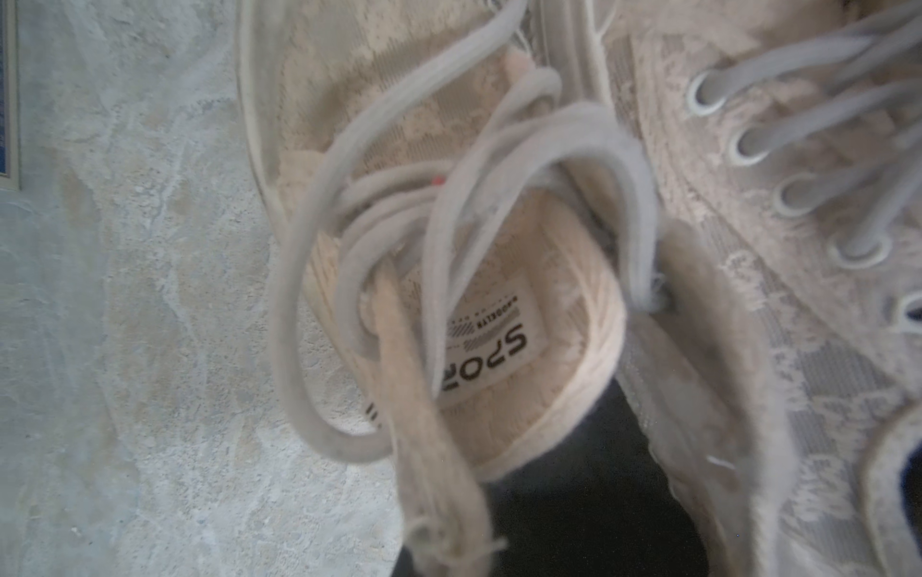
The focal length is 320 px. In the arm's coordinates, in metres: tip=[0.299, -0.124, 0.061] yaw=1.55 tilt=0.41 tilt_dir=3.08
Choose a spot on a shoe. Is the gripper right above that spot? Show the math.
Shoe: at (766, 97)
Spot straight below the gripper: (445, 415)
Offset right in the image ≈ 0.090 m
Offset up in the image ≈ 0.105 m
Image right, in the arm's axes = (cos(yaw), sin(yaw)) = (cos(1.55), sin(1.55)) = (0.021, 1.000)
Image up, in the arm's axes = (-sin(yaw), cos(yaw)) = (-1.000, 0.021)
Move = offset right × image right + offset up × image up = 0.090 × (0.021, 1.000) + 0.105 × (-1.000, 0.021) = (-0.103, 0.092) m
New position = tip + move = (0.299, -0.124) + (-0.103, 0.092) = (0.196, -0.032) m
Length of the move = √((-0.103)² + 0.092²) = 0.138 m
Lined up (within 0.02 m)? 0.138 ≥ 0.02, so no
